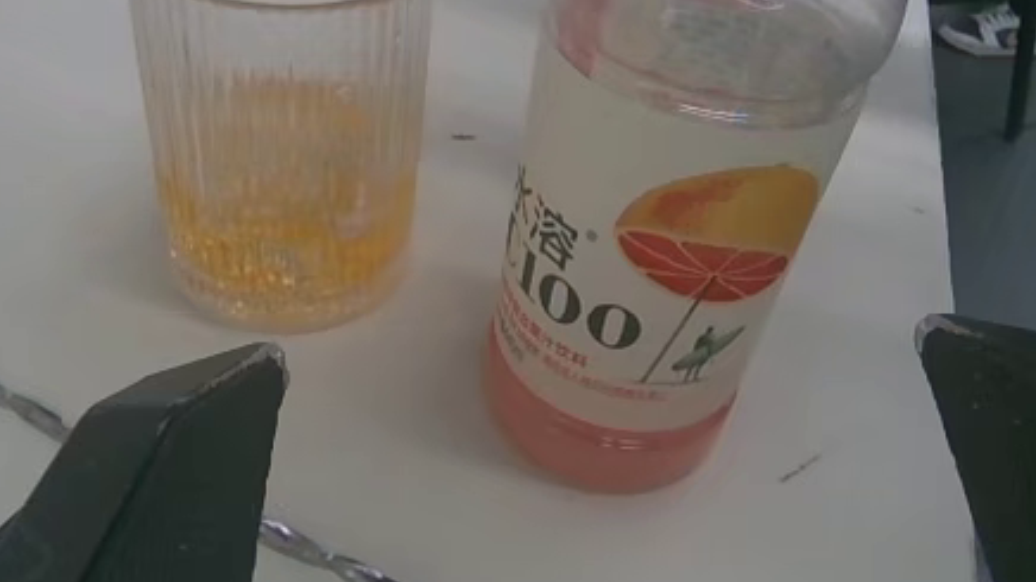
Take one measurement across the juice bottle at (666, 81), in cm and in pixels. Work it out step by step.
Real span: about 5.8 cm
Opposite edges: (538, 60), (857, 113)
Span in pixels = sqrt((857 - 538)^2 + (113 - 60)^2) = 323 px
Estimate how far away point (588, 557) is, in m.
0.206
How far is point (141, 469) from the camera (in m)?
0.068
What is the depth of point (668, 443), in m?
0.212
